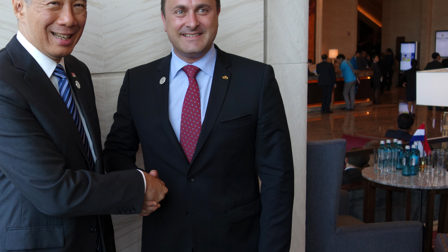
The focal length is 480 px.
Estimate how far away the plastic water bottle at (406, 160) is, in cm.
438.7
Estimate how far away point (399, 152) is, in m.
4.457
